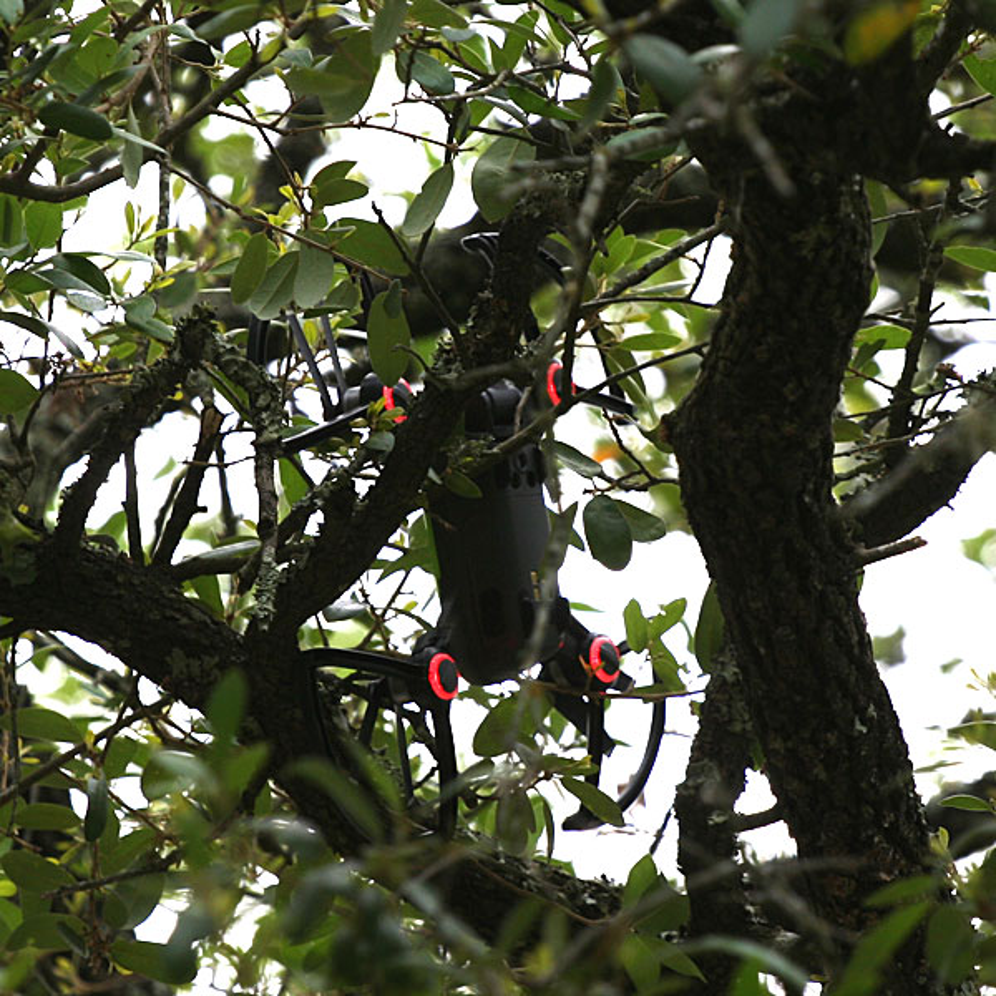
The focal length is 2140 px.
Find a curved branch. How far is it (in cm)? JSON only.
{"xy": [130, 424], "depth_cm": 130.8}
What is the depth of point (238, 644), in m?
1.335
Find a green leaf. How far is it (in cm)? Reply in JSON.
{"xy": [389, 336], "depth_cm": 125.2}
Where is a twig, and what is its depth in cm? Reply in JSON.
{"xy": [190, 487], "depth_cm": 141.6}
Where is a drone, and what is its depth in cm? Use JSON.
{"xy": [477, 586], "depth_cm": 132.4}
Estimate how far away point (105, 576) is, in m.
1.309
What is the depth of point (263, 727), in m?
1.330
